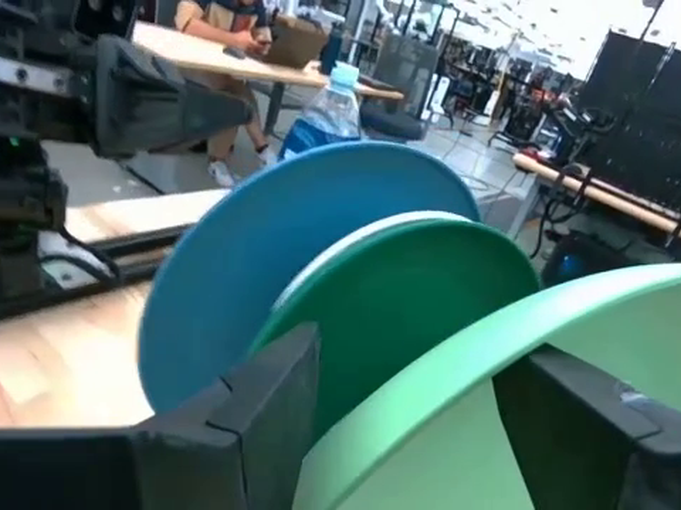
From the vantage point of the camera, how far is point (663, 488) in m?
0.05

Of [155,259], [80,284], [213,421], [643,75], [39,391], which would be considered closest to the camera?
[213,421]

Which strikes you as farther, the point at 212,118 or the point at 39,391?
the point at 39,391

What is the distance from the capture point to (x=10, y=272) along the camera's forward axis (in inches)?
15.88

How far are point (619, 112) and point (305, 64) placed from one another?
1676mm

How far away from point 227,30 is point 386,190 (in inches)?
98.46

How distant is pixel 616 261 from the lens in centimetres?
219.1

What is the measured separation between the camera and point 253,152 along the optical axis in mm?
3129

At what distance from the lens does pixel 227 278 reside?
0.848ft

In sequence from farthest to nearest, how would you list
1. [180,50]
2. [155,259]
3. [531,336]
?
1. [180,50]
2. [155,259]
3. [531,336]

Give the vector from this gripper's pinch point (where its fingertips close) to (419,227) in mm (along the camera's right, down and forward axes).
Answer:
(26, -33, 129)

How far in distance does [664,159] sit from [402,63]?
1.89 meters

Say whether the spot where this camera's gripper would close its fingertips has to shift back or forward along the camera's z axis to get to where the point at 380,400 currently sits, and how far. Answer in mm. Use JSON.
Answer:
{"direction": "back", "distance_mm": 20}

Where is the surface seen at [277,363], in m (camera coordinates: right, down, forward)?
(-0.011, 0.019, 0.079)

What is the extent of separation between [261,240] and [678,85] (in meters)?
2.69

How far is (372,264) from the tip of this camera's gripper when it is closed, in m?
0.13

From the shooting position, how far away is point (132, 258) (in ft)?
1.77

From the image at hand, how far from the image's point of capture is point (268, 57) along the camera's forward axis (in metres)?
2.38

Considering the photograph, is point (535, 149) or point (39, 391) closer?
point (39, 391)

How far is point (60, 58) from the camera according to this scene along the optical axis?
266mm

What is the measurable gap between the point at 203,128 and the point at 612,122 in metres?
2.52

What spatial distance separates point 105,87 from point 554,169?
2.33m

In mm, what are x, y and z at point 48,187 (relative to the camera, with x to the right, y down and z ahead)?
(-240, -55, 386)

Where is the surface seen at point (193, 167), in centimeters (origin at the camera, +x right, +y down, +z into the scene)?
(-86.1, -51.3, 273.5)

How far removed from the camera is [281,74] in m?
2.24

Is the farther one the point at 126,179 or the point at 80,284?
the point at 126,179

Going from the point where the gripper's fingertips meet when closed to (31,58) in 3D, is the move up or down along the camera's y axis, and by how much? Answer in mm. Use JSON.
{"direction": "up", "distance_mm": 131}
